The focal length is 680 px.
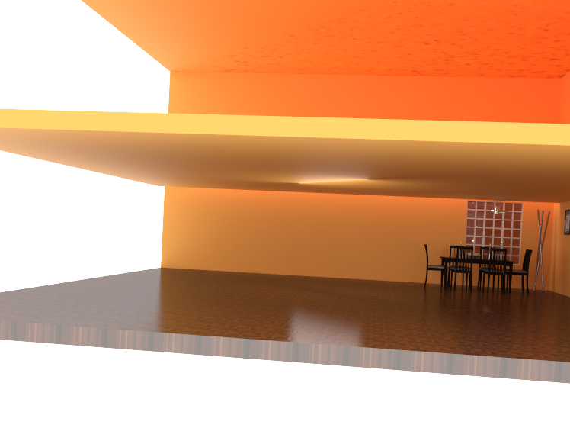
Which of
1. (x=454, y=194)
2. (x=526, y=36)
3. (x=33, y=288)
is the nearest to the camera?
(x=33, y=288)

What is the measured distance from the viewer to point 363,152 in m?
6.56

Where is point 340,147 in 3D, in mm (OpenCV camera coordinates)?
(507, -608, 6239)

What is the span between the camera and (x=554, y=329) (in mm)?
7301

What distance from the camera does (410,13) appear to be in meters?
10.0

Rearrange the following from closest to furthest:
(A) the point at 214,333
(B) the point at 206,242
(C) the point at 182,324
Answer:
(A) the point at 214,333 < (C) the point at 182,324 < (B) the point at 206,242

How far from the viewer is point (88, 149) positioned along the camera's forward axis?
294 inches

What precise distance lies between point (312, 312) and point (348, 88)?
7.36 metres

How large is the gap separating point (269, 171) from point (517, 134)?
4231 millimetres

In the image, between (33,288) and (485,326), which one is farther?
(33,288)

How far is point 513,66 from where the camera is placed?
12.8 metres

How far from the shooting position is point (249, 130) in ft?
18.8

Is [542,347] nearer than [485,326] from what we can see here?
Yes

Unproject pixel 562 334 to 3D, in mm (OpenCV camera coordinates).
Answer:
(2868, 1244, 6963)

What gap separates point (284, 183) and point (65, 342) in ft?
19.8

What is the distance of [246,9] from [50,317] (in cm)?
584

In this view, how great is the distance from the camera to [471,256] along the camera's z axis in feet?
39.5

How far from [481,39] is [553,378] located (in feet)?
23.6

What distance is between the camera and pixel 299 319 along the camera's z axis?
7.11 metres

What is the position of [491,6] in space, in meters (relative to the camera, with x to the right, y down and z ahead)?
(2.88, -2.89, 9.57)

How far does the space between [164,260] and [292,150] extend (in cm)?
839

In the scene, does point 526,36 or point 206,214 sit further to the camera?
point 206,214

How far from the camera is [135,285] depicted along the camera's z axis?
997 cm
